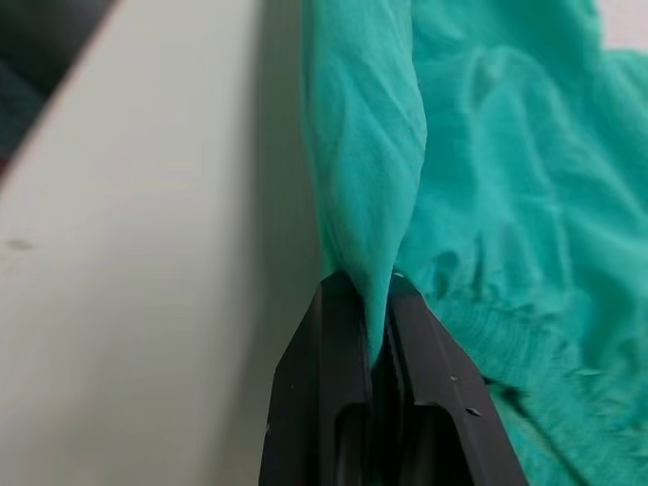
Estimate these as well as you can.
Input: What distance separates point (562, 451) from the camera in mm? A rough figure will do. Number only.
Output: 107
Input: I want to know how far point (552, 439) is from the camera. Answer in mm. A rough figure will do. Number only.
Output: 107
Input: Checking: how far is point (386, 232) from my camera right now in mm? A rough figure will do. Number only.
Output: 78
Input: Please report the distance between the lens and point (407, 392). Answer in mm. A rough figure will do. Number only.
Output: 61
Input: Tell me the distance between point (407, 392) and point (218, 119). Answer in mm. A rough figure will do. Number only.
Output: 99
Input: Tell me how much more distant point (624, 203) is than point (218, 119). Answer in mm. A rough figure will do. Number only.
Output: 25
Input: Say the depth of point (229, 314). Answer in mm. A rough figure will do. Number only.
Output: 110
Input: Distance from point (624, 203) to point (552, 439) in mm? A rough figure will do. Number only.
Output: 96
